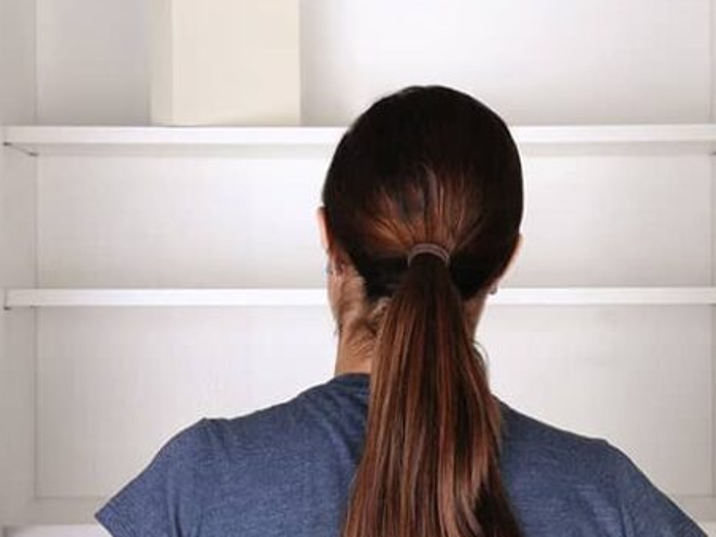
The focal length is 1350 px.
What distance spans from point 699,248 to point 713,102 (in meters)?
0.22

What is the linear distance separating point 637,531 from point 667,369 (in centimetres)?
96

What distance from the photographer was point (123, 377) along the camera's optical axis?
77.7 inches

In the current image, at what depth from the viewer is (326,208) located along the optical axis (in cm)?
106

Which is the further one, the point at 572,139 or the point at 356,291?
the point at 572,139

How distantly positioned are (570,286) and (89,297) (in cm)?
71

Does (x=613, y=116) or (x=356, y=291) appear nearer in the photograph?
(x=356, y=291)

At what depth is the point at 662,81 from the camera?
1992 millimetres

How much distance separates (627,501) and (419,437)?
19 cm

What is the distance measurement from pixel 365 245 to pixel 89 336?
1036 millimetres

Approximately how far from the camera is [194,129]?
171 centimetres

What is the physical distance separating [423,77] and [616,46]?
0.29 m

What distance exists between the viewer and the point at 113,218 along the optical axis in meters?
1.97

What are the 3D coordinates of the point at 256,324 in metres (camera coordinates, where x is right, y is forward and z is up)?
(-0.15, 1.98, -0.08)

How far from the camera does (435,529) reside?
38.7 inches

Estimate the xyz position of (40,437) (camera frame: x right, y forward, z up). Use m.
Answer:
(-0.46, 1.97, -0.25)

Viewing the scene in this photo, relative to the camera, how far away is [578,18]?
1.99 metres

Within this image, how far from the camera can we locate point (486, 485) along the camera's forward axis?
0.99 metres

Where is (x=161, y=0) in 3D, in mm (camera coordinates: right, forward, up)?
(-256, 1752, 348)

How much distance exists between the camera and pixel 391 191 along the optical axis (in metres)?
1.00
